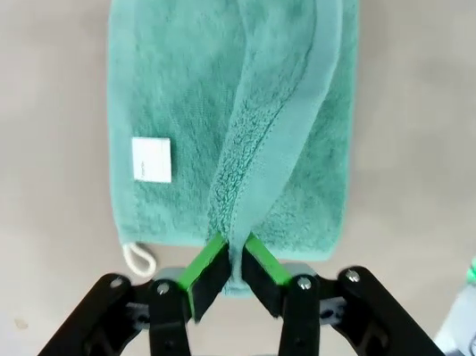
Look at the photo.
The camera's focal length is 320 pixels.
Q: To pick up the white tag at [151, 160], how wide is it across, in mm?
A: 30 mm
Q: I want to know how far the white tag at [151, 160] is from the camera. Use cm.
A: 23.8 cm
